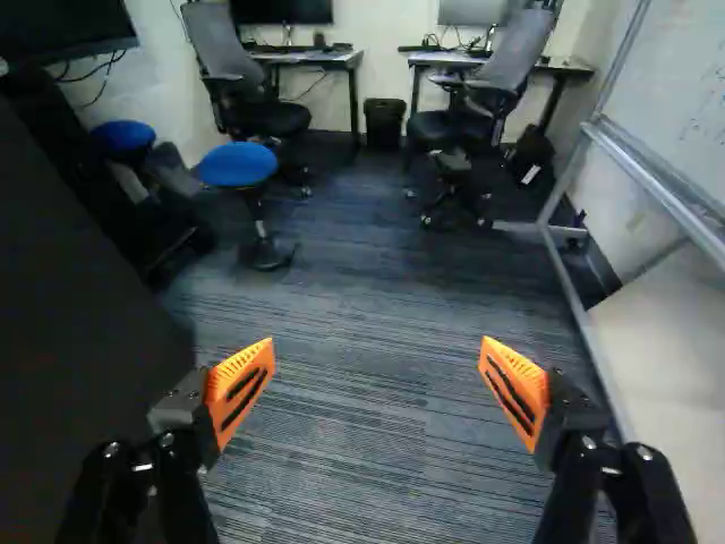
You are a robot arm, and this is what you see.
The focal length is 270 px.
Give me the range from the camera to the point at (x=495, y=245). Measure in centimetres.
164.0 centimetres.
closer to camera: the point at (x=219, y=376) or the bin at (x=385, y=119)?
The point at (x=219, y=376).
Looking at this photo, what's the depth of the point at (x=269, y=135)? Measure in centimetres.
168.1 centimetres.
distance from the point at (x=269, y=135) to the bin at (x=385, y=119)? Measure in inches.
46.6 inches.
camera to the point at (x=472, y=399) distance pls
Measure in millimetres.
1021 millimetres.
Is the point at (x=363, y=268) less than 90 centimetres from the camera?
No.
